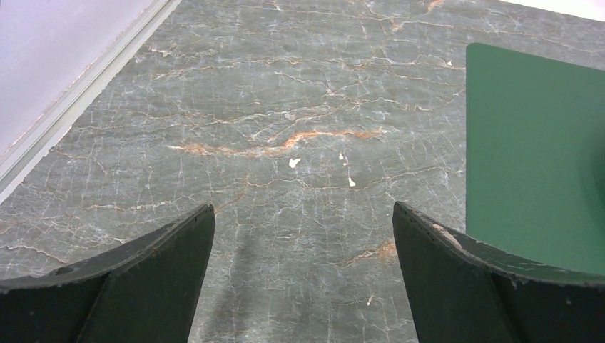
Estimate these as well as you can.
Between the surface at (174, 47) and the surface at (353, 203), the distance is 23.6 centimetres.
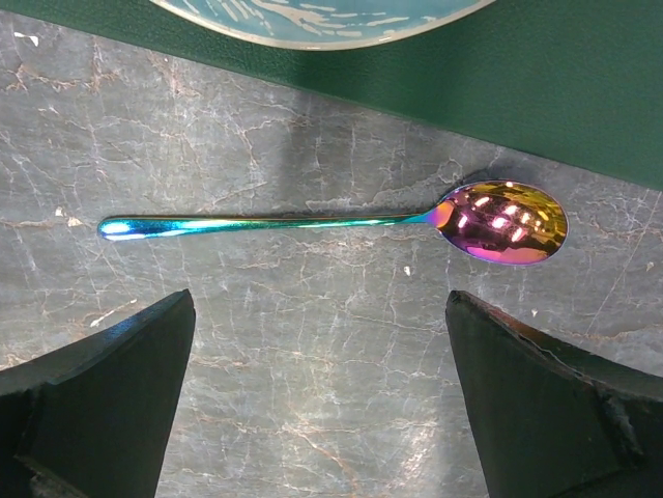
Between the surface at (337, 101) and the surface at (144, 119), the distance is 8.2 centimetres.
